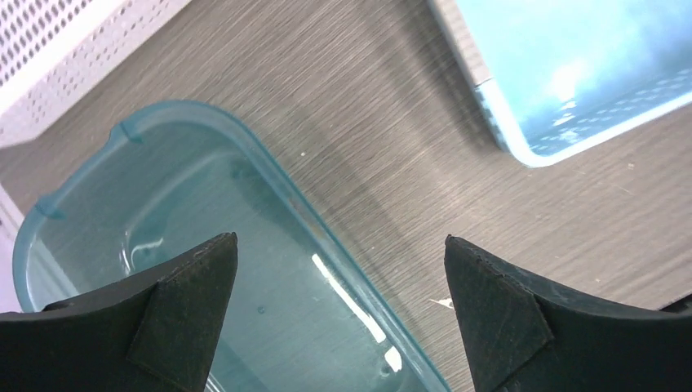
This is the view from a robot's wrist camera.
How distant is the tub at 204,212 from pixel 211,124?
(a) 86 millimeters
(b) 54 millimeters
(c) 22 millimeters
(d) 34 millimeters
(a) 86 millimeters
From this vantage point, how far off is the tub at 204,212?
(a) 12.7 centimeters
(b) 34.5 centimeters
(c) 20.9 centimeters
(b) 34.5 centimeters
